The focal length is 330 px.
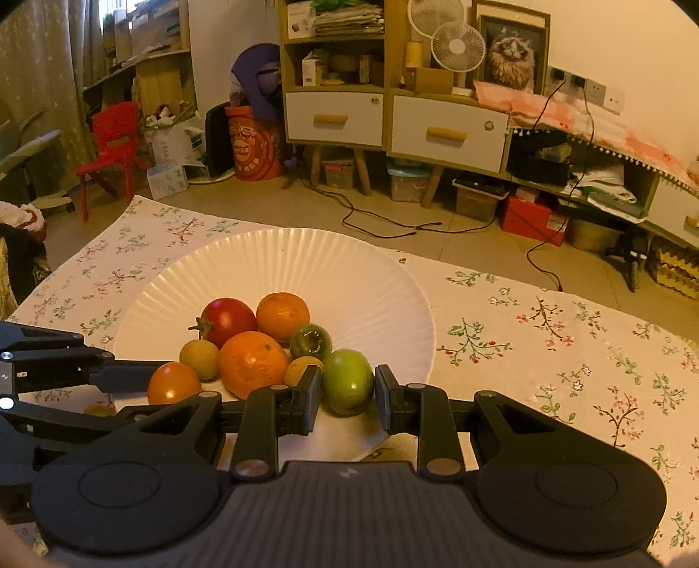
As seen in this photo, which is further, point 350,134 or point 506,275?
point 350,134

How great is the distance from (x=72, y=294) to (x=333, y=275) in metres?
0.313

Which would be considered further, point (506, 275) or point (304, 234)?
point (506, 275)

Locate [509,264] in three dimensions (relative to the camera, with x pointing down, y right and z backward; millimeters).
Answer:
(-98, 475, -868)

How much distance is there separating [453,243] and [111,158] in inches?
59.11

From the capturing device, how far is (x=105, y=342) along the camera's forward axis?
0.750 ft

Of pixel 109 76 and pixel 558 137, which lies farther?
pixel 109 76

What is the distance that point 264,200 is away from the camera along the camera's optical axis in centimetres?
117.2

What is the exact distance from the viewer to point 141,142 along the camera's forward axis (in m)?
1.304

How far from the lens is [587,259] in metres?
0.882

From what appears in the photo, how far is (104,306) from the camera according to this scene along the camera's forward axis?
0.263 meters

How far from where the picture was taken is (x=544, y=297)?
25.9 centimetres

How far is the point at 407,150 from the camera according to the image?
972mm

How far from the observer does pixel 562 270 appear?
84.3cm

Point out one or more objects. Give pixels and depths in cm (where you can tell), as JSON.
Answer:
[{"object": "floral tablecloth", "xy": [545, 341], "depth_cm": 22.4}, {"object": "white ribbed plate", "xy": [305, 252], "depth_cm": 26.4}, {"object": "small orange fruit", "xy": [98, 410]}, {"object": "light green tomato", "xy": [347, 381], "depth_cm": 13.6}, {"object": "tan fruit", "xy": [301, 367]}]

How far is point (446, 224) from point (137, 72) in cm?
166.6

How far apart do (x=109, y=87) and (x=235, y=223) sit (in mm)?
2043

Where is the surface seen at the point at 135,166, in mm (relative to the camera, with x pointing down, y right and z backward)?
(-663, -1071, -1295)
